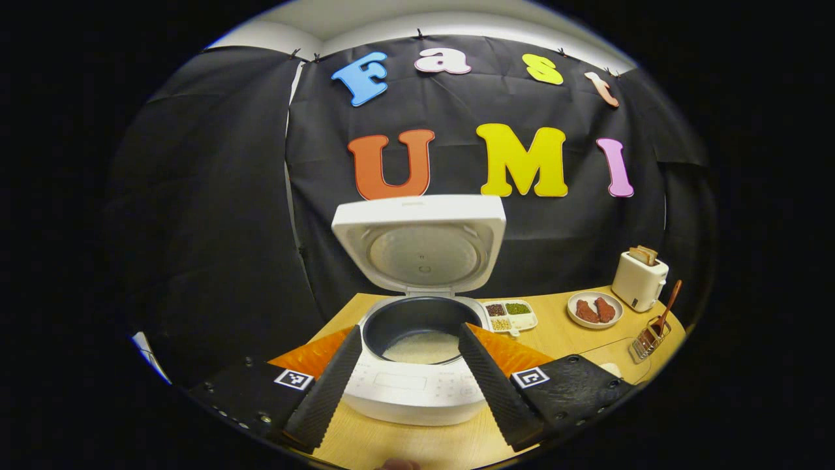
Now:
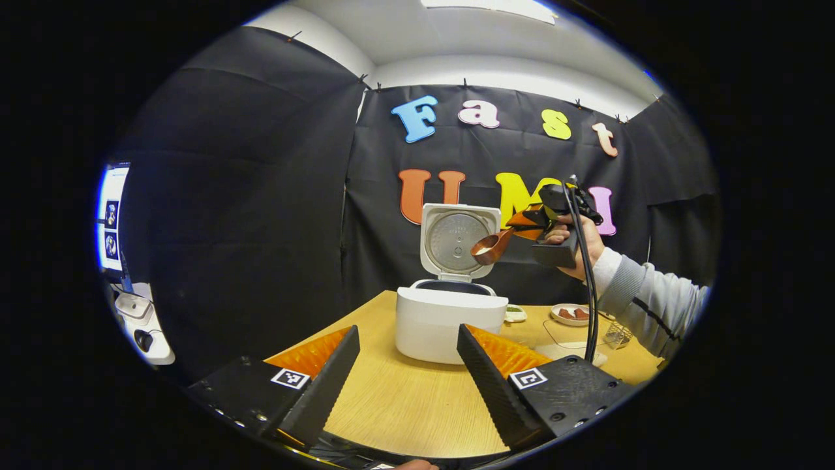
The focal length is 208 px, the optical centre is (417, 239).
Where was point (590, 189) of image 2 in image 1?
[598, 141]
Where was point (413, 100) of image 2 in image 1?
[356, 60]
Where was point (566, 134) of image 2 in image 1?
[557, 79]
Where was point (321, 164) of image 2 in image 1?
[251, 157]
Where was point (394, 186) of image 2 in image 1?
[345, 161]
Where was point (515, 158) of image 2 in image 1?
[499, 105]
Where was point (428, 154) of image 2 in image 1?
[382, 115]
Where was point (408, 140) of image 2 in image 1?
[355, 103]
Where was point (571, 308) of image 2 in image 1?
[591, 298]
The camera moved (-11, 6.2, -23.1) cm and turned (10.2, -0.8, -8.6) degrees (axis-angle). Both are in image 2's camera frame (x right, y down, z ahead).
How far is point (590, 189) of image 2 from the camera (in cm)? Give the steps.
In image 1: (598, 141)
Lens distortion: too large to triangulate
Depth ≈ 80.8 cm
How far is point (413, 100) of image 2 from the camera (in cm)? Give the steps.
In image 1: (356, 60)
Lens distortion: too large to triangulate
Depth ≈ 98.2 cm
